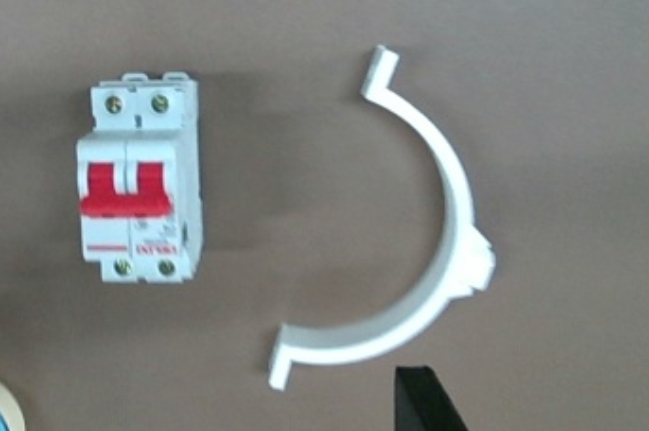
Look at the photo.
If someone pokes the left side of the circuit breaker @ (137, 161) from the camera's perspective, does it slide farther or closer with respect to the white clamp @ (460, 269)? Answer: closer
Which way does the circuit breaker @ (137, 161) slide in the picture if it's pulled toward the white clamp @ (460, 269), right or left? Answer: right
